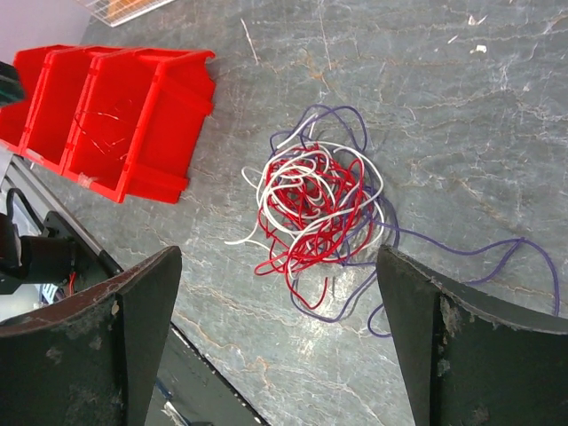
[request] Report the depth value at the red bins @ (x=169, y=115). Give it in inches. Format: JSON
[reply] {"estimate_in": 13.7}
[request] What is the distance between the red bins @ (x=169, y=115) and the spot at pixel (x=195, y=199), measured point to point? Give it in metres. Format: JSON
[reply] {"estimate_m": 0.092}
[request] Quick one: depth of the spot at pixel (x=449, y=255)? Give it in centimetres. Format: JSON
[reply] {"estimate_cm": 24.7}
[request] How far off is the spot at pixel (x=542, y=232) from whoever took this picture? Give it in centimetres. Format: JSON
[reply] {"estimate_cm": 22.1}
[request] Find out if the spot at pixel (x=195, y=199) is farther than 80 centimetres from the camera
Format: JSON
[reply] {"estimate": false}
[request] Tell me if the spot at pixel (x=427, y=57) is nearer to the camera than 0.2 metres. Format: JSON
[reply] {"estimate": false}
